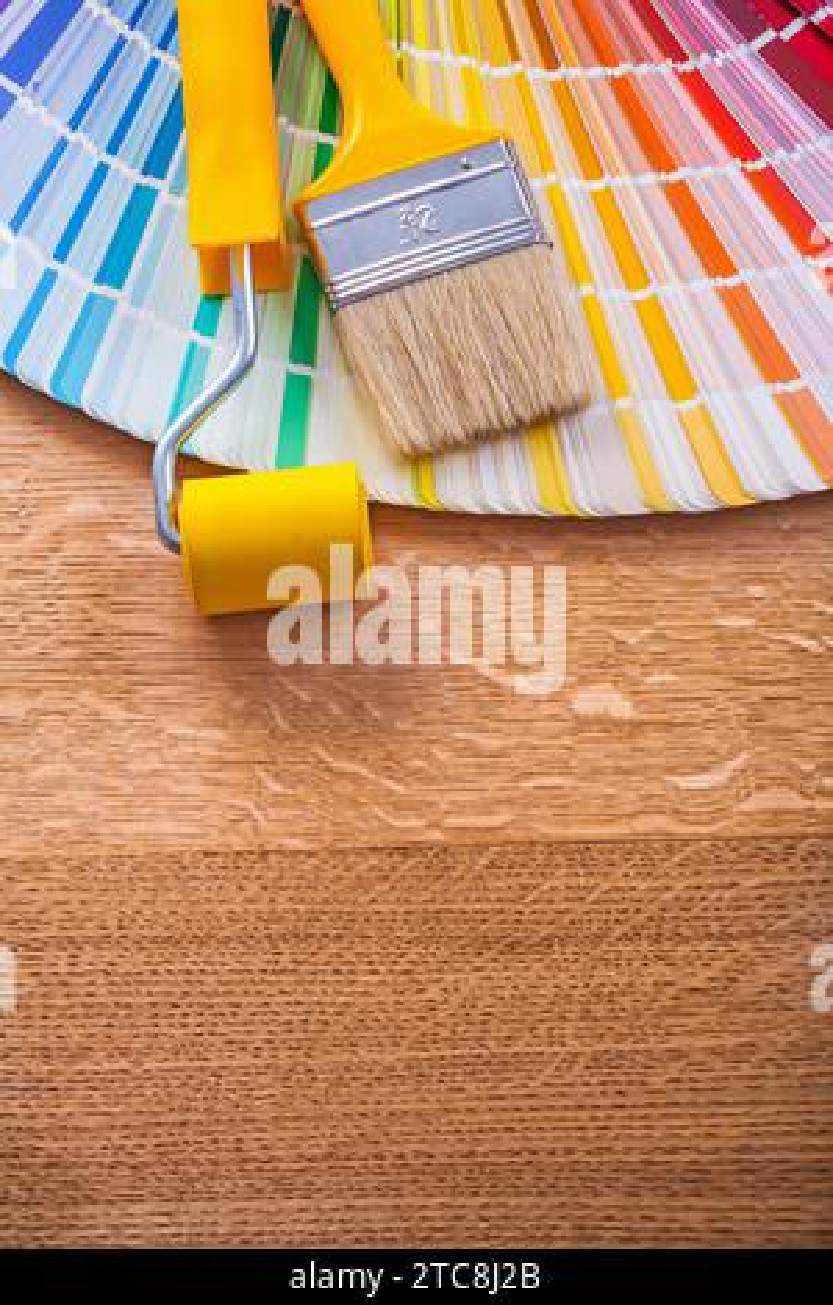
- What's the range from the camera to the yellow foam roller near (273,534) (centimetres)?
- Roughly 61.7cm from the viewpoint.
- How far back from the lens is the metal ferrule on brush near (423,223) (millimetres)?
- Approximately 647mm.
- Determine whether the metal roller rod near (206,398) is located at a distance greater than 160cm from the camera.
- Nope.
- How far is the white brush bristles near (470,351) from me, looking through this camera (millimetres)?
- 640mm or so.
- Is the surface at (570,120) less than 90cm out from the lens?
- Yep.
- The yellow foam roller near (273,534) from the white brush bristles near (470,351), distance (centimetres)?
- roughly 7.8cm
